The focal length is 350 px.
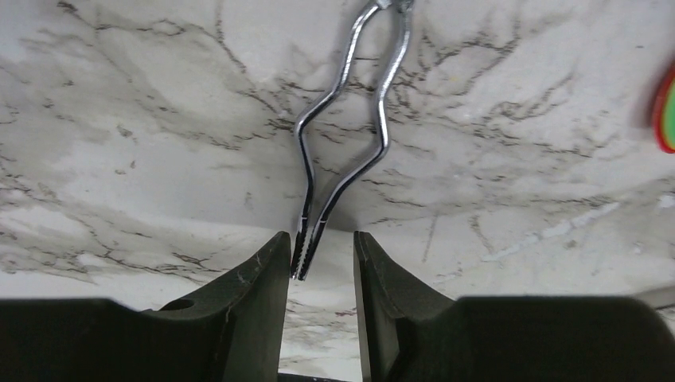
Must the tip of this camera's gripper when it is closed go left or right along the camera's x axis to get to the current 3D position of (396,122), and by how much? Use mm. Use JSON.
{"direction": "right", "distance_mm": 27}

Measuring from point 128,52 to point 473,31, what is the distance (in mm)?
114

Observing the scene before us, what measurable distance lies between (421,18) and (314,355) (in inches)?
7.76

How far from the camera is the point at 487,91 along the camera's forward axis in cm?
11.8

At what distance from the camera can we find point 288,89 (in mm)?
121

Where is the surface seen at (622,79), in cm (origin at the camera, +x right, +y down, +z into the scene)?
(9.4, -3.9, 11.4)

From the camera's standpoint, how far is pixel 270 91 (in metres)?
0.122

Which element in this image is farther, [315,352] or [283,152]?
[315,352]

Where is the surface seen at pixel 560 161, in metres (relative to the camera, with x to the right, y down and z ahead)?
(0.085, -0.013, 0.132)

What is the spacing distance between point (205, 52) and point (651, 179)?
175 mm

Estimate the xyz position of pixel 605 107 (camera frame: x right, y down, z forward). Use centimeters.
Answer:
(9.3, -3.1, 11.9)

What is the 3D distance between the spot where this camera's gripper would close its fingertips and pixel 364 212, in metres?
0.021

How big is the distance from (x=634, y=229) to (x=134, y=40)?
212mm

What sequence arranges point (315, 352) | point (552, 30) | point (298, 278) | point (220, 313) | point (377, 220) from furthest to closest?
1. point (315, 352)
2. point (298, 278)
3. point (377, 220)
4. point (552, 30)
5. point (220, 313)

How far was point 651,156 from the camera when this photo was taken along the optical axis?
13.0 centimetres

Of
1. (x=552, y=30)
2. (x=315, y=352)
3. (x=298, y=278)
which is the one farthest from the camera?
(x=315, y=352)

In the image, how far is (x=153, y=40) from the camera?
0.371ft

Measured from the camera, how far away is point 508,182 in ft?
0.456

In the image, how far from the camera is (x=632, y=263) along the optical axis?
162 mm

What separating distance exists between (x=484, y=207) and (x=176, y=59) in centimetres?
13.1

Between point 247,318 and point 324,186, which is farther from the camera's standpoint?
point 324,186

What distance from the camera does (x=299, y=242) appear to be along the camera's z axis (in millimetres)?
159

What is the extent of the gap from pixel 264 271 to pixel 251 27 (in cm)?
7.7

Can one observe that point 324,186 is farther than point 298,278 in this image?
No

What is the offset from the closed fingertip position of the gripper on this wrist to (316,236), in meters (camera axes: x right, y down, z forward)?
(-0.004, 0.000, 0.010)

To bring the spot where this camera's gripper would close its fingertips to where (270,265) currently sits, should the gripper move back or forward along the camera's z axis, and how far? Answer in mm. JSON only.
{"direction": "back", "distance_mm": 47}

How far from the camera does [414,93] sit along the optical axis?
0.120 meters
